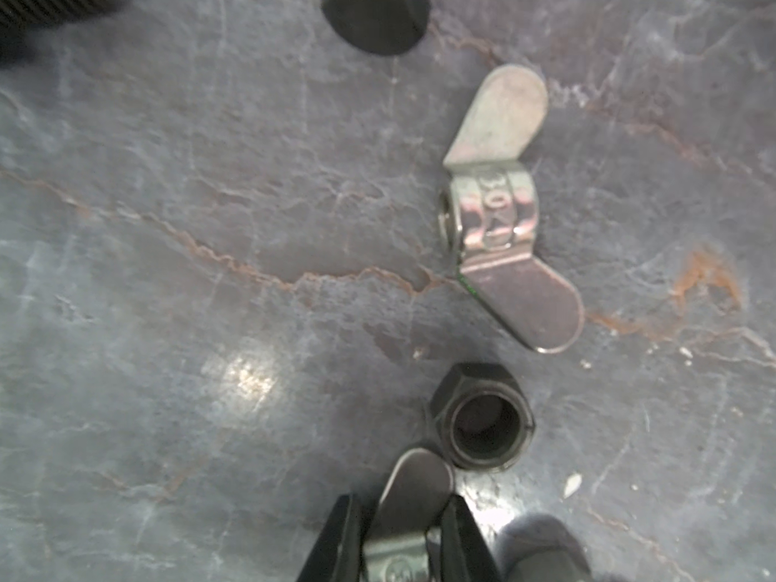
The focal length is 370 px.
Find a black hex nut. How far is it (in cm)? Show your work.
Location: (377, 15)
Edges: (327, 19), (427, 19)
Apparent size = 427 - 327 = 100 px
Physical size ≈ 1.9 cm
Depth = focal length · physical size / apparent size = 370 · 1.9 / 100 = 7.0 cm
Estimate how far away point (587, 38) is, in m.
0.081
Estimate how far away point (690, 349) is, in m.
0.094
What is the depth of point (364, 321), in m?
0.089
